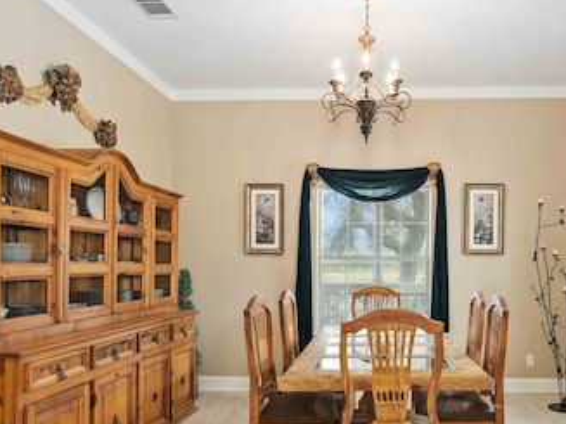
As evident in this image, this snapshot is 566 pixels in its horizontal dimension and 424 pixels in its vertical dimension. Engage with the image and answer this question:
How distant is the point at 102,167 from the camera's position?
3619mm

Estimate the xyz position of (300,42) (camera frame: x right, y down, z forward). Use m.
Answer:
(0.17, -1.32, 4.33)

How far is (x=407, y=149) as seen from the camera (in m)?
5.24

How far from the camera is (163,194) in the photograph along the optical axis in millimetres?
4455

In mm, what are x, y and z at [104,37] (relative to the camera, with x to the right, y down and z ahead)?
(-1321, -1316, 4509)

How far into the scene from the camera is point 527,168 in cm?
500

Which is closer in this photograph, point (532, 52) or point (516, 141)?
point (532, 52)

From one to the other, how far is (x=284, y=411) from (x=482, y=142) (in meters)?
3.56

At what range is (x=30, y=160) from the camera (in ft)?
9.76

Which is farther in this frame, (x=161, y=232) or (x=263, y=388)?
(x=161, y=232)

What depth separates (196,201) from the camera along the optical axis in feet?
18.4

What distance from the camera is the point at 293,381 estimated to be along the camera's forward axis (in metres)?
2.52

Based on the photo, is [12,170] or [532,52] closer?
[12,170]

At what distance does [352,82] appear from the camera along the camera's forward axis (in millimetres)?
4913

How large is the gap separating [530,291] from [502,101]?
1.94 meters

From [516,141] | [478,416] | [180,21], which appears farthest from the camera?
[516,141]

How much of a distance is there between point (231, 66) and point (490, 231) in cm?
290

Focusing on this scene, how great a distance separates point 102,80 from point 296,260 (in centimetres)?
228

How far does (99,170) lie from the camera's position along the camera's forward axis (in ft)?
11.7

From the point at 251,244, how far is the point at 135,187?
5.44 feet

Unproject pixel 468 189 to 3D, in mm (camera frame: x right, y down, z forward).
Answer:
(1870, -228, 5078)

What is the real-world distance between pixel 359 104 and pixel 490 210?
228cm

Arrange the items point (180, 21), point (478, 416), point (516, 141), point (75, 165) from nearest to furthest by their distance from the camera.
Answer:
point (478, 416), point (75, 165), point (180, 21), point (516, 141)
